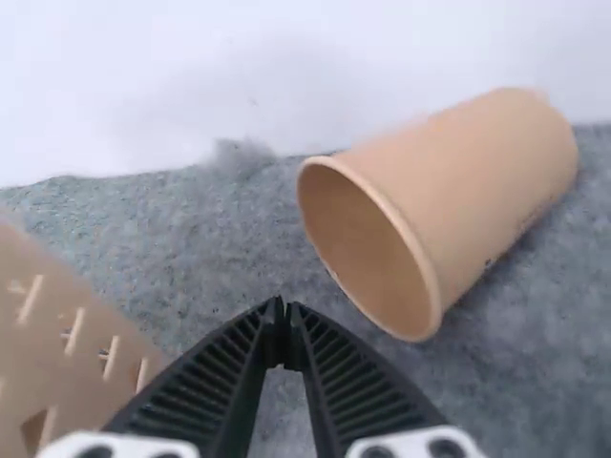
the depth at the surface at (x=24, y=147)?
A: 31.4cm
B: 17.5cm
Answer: A
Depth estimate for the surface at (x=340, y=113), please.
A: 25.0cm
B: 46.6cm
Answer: A
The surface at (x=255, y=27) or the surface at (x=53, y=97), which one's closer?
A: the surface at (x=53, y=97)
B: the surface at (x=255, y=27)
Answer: B
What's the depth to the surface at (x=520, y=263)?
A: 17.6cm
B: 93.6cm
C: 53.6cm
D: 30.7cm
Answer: A
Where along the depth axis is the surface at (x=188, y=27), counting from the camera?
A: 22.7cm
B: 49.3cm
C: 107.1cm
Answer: A
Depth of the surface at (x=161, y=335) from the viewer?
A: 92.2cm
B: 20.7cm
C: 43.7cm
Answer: B
